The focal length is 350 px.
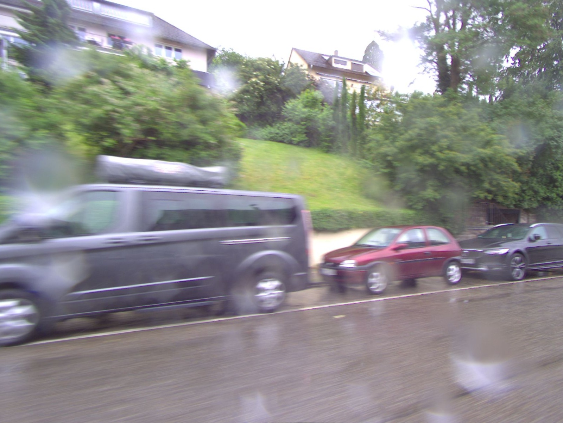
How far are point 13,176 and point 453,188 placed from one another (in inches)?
503

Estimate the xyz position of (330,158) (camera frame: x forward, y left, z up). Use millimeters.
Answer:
(19072, -2727, 2822)

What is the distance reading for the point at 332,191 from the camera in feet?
44.8

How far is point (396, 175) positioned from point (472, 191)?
8.83ft

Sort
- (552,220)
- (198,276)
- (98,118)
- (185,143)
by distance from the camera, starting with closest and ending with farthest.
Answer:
(198,276) → (98,118) → (185,143) → (552,220)

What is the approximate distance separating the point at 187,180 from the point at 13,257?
235 cm

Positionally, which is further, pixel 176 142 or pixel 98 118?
pixel 176 142

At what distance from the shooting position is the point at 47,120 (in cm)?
940

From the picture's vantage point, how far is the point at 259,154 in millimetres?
17678

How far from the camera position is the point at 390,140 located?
13803 mm

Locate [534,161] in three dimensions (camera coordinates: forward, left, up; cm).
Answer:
(1616, -1239, 233)

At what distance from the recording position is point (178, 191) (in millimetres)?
6529

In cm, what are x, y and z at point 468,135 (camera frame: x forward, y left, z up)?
(1248, -695, 273)

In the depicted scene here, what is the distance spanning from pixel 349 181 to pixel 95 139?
9917 mm

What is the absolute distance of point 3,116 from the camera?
868 centimetres

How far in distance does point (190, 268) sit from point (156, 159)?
561 centimetres

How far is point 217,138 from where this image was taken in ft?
34.8

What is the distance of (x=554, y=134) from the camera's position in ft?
47.0

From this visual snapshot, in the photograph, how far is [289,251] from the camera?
5772 mm

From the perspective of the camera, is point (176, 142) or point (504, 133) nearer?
point (176, 142)

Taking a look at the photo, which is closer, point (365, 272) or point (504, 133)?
point (365, 272)

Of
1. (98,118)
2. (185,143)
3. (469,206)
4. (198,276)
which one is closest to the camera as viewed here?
(198,276)

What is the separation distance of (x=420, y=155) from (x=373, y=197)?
294cm
